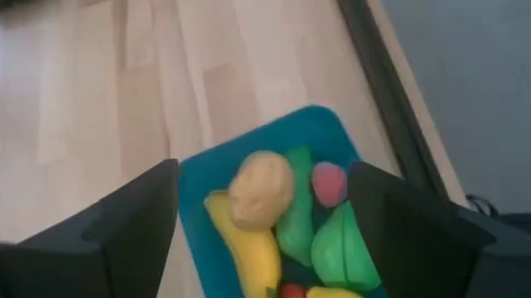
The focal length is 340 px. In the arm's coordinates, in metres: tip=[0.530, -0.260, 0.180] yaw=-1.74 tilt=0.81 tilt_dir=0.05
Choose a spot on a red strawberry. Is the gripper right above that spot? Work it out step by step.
Red strawberry: at (294, 293)
Where the gripper would land: (288, 238)
Offset right in the image ≈ 0.001 m
Offset up in the image ≈ -0.035 m
Image right, in the arm's axes = (cos(yaw), sin(yaw)) = (cos(-1.74), sin(-1.74)) = (-0.168, -0.986)
Image up, in the arm's axes = (-sin(yaw), cos(yaw)) = (0.986, -0.168)
Move = offset right · image right + offset up · image up = 0.001 · (-0.168, -0.986) + (-0.035) · (0.986, -0.168) = (-0.035, 0.005) m
New position = tip + move = (0.530, -0.260) + (-0.035, 0.005) = (0.495, -0.255) m
Length of the move = √((-0.035)² + 0.005²) = 0.035 m
Lined up (within 0.02 m)? 0.035 ≥ 0.02, so no
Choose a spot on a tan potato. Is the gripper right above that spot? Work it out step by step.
Tan potato: at (261, 187)
Where the gripper would land: (288, 238)
Offset right in the image ≈ -0.014 m
Offset up in the image ≈ 0.029 m
Image right, in the arm's axes = (cos(yaw), sin(yaw)) = (cos(-1.74), sin(-1.74)) = (-0.168, -0.986)
Image up, in the arm's axes = (-sin(yaw), cos(yaw)) = (0.986, -0.168)
Move = offset right · image right + offset up · image up = -0.014 · (-0.168, -0.986) + 0.029 · (0.986, -0.168) = (0.031, 0.009) m
New position = tip + move = (0.530, -0.260) + (0.031, 0.009) = (0.561, -0.251) m
Length of the move = √(0.031² + 0.009²) = 0.032 m
Lined up (within 0.02 m)? 0.032 ≥ 0.02, so no
